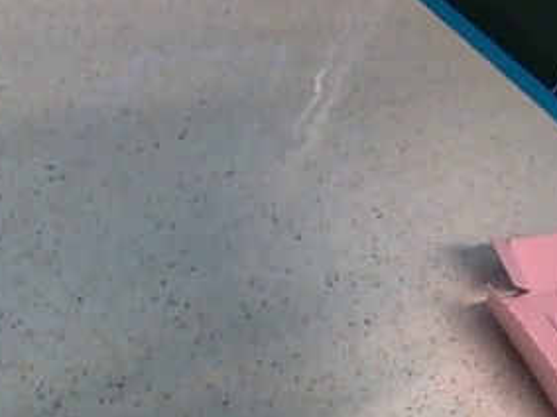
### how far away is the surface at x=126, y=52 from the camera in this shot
It's roughly 538 mm from the lens.

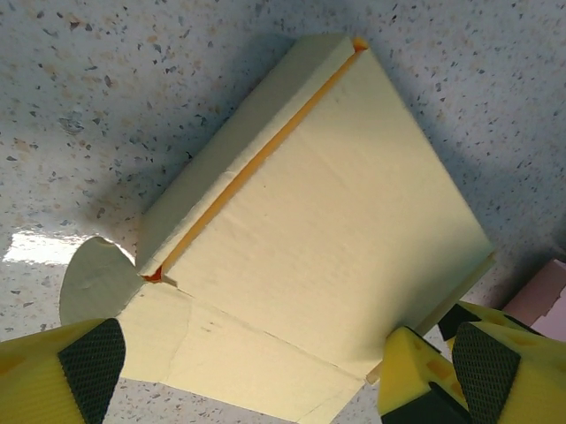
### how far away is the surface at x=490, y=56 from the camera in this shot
It's roughly 178 mm from the lens.

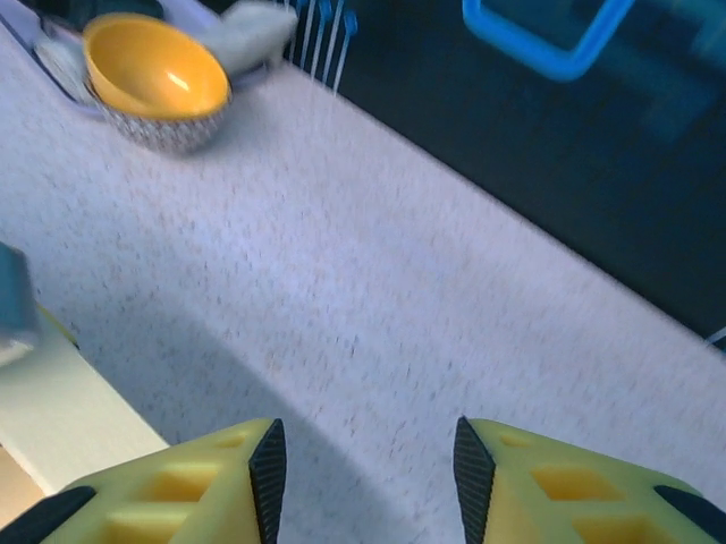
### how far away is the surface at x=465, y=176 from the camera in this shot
It's roughly 509 mm from the lens.

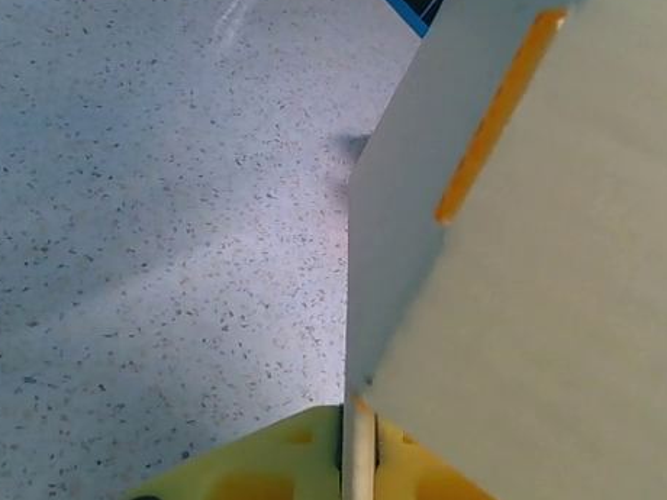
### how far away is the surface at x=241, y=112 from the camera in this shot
It's roughly 419 mm from the lens.

